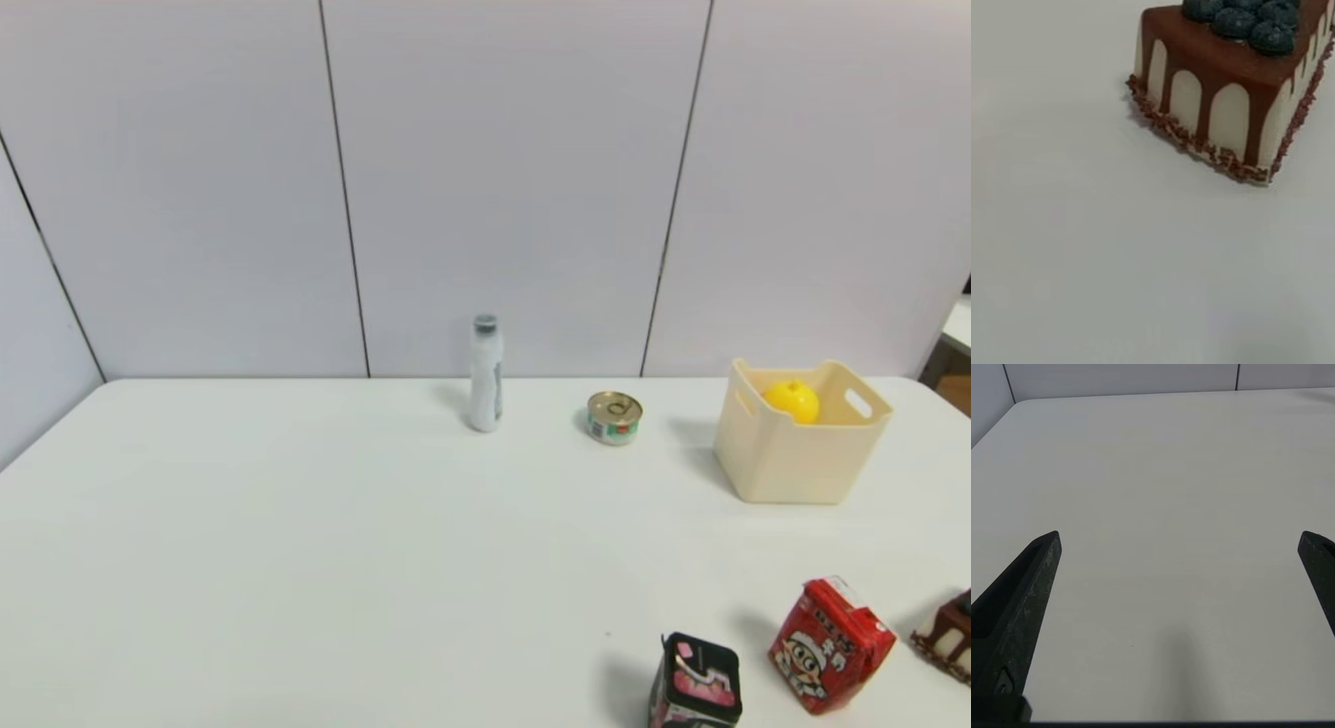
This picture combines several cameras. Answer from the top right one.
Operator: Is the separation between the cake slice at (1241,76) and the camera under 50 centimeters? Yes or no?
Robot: yes
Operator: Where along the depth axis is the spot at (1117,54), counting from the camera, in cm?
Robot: 33.5 centimeters
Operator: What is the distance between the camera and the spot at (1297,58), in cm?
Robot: 25.3 centimeters
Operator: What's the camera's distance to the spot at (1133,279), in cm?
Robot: 24.1 centimeters
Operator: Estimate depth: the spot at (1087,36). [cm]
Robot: 34.4 centimeters
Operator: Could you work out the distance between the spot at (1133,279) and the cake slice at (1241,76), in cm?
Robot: 7.8 centimeters
